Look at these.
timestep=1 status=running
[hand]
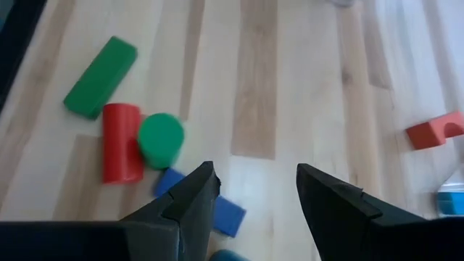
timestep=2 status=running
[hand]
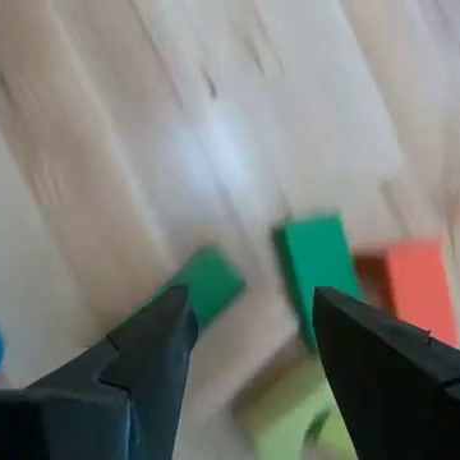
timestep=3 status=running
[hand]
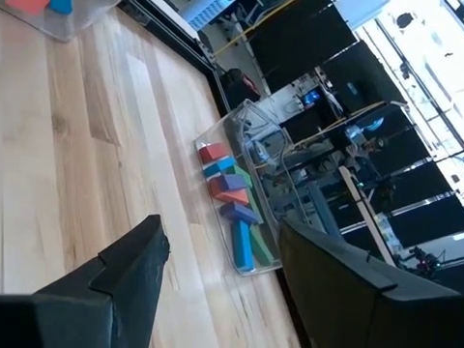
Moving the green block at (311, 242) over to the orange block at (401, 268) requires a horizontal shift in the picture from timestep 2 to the right.
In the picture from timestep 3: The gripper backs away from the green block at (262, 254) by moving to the left.
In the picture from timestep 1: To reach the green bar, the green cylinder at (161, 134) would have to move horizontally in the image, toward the left.
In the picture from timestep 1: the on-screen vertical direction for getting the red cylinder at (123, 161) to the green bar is up
